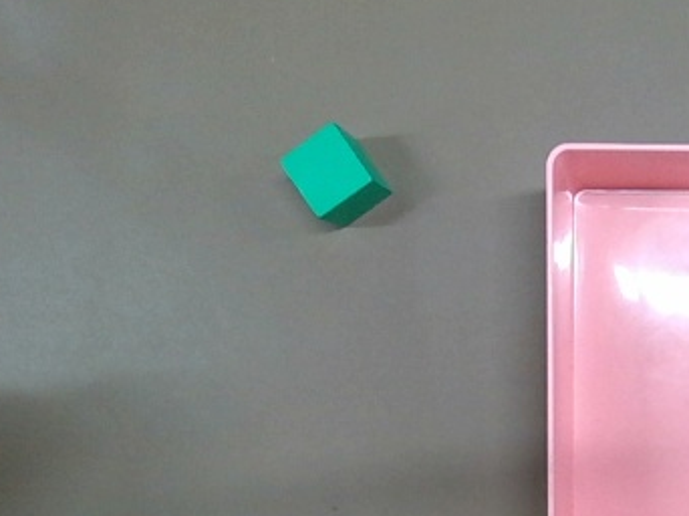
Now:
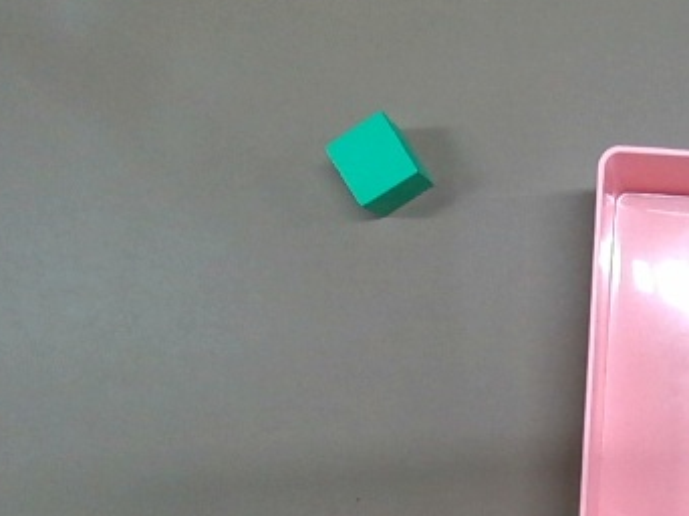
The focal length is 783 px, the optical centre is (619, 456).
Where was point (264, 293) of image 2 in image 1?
[231, 309]
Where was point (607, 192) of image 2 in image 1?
[560, 190]
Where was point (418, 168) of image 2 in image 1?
[373, 176]
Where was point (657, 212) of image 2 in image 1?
[615, 208]
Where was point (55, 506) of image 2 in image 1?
out of view
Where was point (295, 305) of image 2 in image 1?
[261, 319]
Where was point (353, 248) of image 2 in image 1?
[316, 260]
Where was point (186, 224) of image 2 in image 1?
[150, 245]
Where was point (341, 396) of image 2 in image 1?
[312, 407]
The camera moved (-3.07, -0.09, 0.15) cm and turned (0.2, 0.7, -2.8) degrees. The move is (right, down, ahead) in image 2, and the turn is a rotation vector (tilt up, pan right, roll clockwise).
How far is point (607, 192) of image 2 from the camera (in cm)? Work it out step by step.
In image 1: (560, 190)
Lens distortion: small
Corrected for the turn = (560, 190) rotated by (-0.2, -0.7, 2.8) degrees = (563, 190)
Shift in x = 563 - 607 = -44 px
Pixels from centre = 563 - 619 = -56 px
Depth = (focal length × move right - pixels from centre × move ahead) / shift = (783 × (-3.07) - (-56) × 0.15) / (-44) = (-2403.81 - (-8.4)) / (-44) = -2395.41 / (-44) = 54.4 cm
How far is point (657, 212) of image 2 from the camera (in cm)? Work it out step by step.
In image 1: (615, 208)
Lens distortion: small
Corrected for the turn = (615, 208) rotated by (-0.2, -0.7, 2.8) degrees = (617, 211)
Shift in x = 617 - 657 = -40 px
Pixels from centre = 617 - 619 = -2 px
Depth = (focal length × move right - pixels from centre × move ahead) / shift = (783 × (-3.07) - (-2) × 0.15) / (-40) = (-2403.81 - (-0.3)) / (-40) = -2403.51 / (-40) = 60.1 cm
